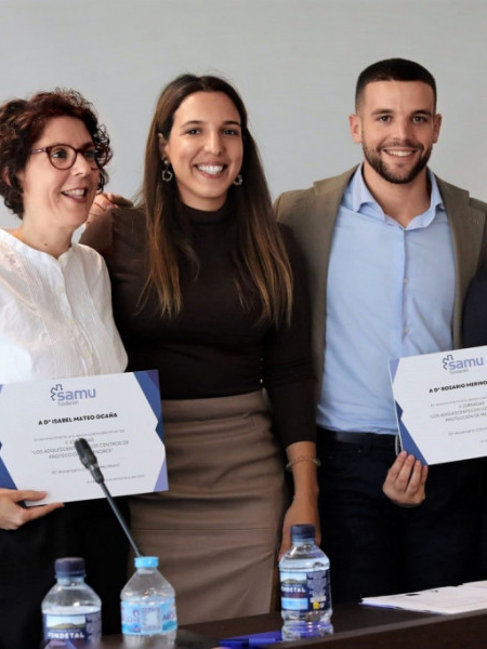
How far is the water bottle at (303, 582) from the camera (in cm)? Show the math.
Edge pixels: (303, 524), (307, 638)
Actual size across the line of sight ~ 18.4 cm
Apparent size = sqrt((307 - 303)**2 + (638 - 524)**2) = 114 px
Focal length ~ 1110 px
Distance = focal length * actual size / apparent size = 1110 * 18.4 / 114 = 179.2 cm
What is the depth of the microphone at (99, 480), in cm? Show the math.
Edge pixels: (77, 438), (137, 557)
Actual size across the line of sight ~ 24.2 cm
Apparent size = sqrt((137 - 77)**2 + (557 - 438)**2) = 133 px
Distance = focal length * actual size / apparent size = 1110 * 24.2 / 133 = 202.0 cm
